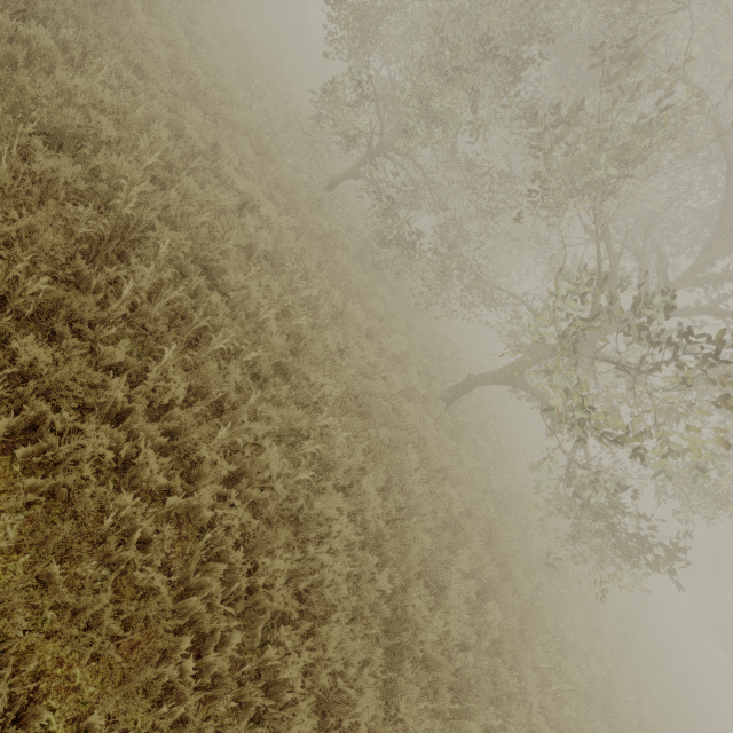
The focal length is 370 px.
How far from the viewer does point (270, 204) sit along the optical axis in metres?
8.55

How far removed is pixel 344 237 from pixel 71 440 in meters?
9.54

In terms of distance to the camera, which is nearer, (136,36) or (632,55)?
(632,55)

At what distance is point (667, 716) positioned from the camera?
12.5m

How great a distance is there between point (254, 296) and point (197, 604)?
418 centimetres

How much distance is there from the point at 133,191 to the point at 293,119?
11.0m

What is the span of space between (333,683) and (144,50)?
39.8 ft

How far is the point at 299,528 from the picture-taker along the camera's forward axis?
195 inches

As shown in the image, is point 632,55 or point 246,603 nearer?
point 246,603

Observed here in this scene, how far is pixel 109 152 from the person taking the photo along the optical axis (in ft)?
16.6

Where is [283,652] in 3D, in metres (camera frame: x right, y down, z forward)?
(-0.87, 3.00, 3.85)

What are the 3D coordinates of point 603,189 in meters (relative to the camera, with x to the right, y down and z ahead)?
(4.56, -3.41, 7.06)

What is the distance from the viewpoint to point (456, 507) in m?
7.90

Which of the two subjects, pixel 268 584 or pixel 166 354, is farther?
pixel 166 354

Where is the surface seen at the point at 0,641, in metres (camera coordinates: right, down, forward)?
(-2.51, 1.89, 2.51)

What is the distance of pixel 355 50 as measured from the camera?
10.4 meters

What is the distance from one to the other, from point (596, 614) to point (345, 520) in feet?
41.5

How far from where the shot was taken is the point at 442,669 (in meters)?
4.98

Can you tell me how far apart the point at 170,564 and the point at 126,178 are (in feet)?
16.9

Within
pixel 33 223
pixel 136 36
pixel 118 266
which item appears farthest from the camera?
pixel 136 36

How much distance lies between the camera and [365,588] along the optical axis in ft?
15.6

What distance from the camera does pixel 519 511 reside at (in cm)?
1145

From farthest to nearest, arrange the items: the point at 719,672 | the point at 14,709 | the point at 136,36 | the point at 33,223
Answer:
the point at 719,672, the point at 136,36, the point at 33,223, the point at 14,709
